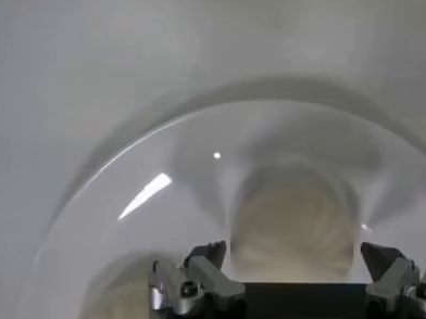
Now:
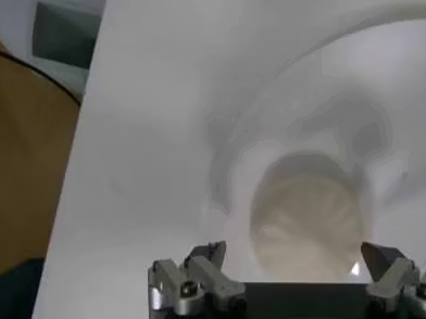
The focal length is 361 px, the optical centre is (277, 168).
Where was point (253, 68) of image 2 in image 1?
[74, 166]
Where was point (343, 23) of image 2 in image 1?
[167, 106]
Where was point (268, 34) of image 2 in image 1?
[86, 126]
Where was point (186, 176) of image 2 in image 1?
[10, 295]
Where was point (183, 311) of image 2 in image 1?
on the gripper
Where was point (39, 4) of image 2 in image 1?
out of view
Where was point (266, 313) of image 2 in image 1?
on the gripper
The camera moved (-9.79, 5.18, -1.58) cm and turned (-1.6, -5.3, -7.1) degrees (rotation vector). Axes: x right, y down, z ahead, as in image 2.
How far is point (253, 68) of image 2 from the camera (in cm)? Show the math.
In image 1: (74, 166)
Lens distortion: small
With the camera's turn undone = (74, 166) rotated by (1.6, 5.3, 7.1) degrees = (118, 134)
Parallax in x = 118 - 253 = -135 px
Pixels from centre = 118 - 277 = -159 px
Depth = (focal length * move right - pixels from centre * move ahead) / parallax = (361 * (-9.79) - (-159) * (-1.58)) / (-135) = (-3534.19 - 251.22) / (-135) = -3785.41 / (-135) = 28.0 cm
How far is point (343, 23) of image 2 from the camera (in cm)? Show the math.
In image 1: (167, 106)
Lens distortion: small
With the camera's turn undone = (167, 106) rotated by (1.6, 5.3, 7.1) degrees = (211, 86)
Parallax in x = 211 - 343 = -132 px
Pixels from centre = 211 - 277 = -66 px
Depth = (focal length * move right - pixels from centre * move ahead) / parallax = (361 * (-9.79) - (-66) * (-1.58)) / (-132) = (-3534.19 - 104.28) / (-132) = -3638.47 / (-132) = 27.6 cm
